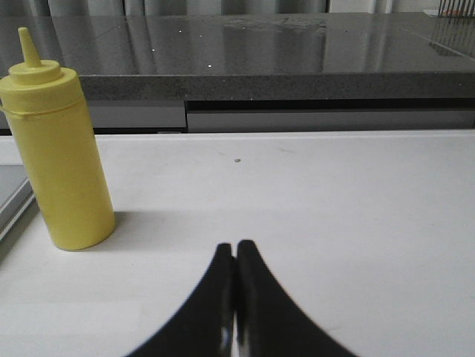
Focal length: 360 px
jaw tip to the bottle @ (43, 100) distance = 236 mm
